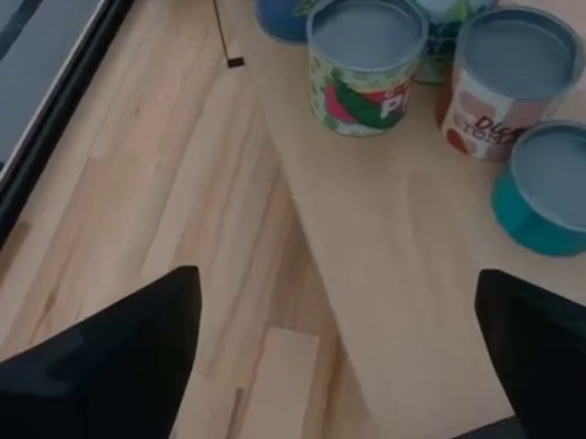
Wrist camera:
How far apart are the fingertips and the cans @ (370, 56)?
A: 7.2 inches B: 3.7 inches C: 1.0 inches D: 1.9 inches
A: 7.2 inches
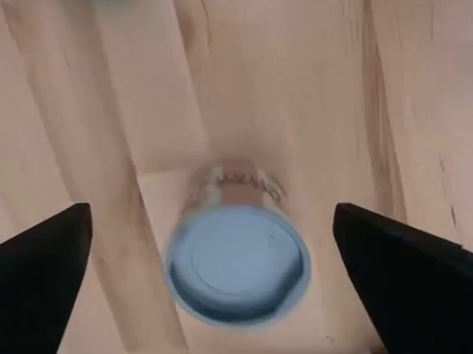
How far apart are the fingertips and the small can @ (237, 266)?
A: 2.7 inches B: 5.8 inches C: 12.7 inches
A: 2.7 inches
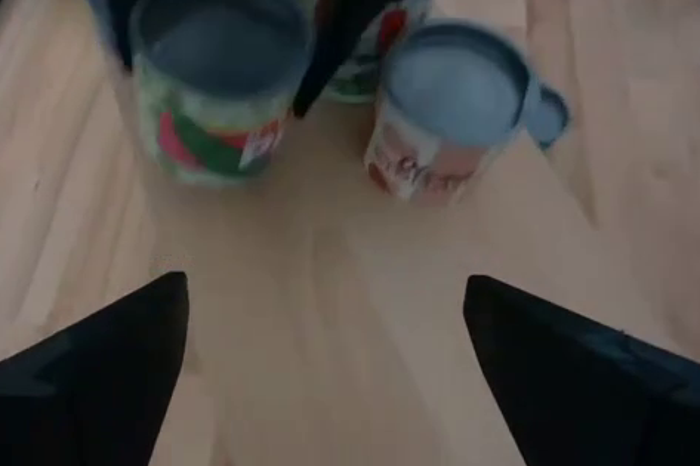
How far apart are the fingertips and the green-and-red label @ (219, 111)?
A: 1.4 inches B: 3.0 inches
B: 3.0 inches
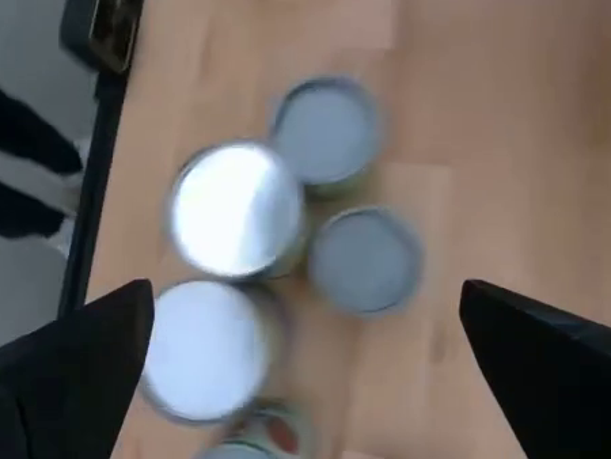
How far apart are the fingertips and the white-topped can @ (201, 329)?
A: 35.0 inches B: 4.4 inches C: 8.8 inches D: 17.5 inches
B: 4.4 inches
